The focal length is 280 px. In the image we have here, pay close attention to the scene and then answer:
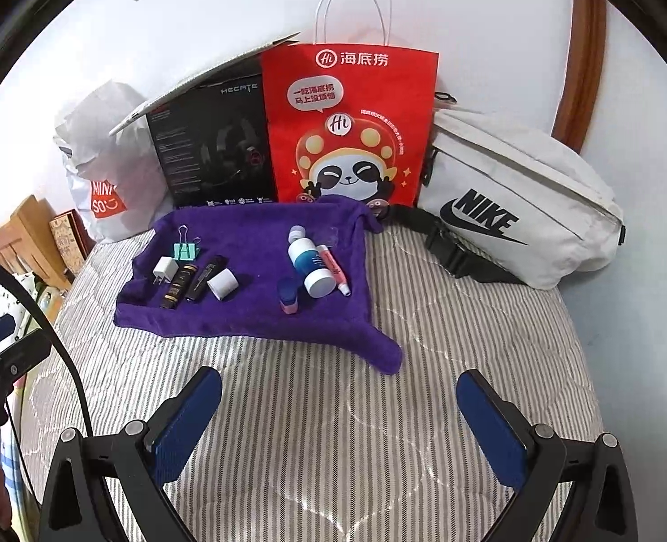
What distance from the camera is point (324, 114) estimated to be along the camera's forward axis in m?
0.335

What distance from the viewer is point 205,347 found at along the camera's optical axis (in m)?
0.292

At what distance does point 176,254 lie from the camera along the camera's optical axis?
1.250ft

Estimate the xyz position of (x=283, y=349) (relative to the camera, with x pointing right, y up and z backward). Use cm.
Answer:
(-5.6, -8.6, -29.2)

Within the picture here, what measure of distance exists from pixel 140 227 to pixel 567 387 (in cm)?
74.3

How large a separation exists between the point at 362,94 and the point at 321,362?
0.337 meters

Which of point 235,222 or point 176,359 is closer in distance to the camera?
point 176,359

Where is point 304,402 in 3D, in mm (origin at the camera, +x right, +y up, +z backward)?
(-30, -131, -252)

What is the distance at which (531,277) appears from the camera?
0.331 meters

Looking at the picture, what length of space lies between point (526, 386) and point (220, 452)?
1.135 feet

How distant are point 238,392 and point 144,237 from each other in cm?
37.8

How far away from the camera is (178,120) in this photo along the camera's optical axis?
13.21 inches

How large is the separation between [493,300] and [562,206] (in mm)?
164

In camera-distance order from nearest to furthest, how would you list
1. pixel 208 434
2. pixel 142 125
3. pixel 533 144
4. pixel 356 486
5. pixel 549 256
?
1. pixel 356 486
2. pixel 208 434
3. pixel 533 144
4. pixel 549 256
5. pixel 142 125

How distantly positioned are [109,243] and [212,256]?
0.987ft

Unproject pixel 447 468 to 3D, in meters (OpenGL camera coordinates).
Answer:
(0.109, -0.186, -0.196)

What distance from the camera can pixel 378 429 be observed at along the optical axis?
0.230 metres

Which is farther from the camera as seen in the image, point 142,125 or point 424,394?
point 142,125

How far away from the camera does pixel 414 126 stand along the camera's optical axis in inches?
13.27

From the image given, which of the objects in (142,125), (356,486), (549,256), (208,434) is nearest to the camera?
(356,486)

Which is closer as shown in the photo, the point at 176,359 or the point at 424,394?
the point at 424,394

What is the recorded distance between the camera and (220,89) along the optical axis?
30.9 cm

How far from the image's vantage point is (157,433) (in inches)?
2.32
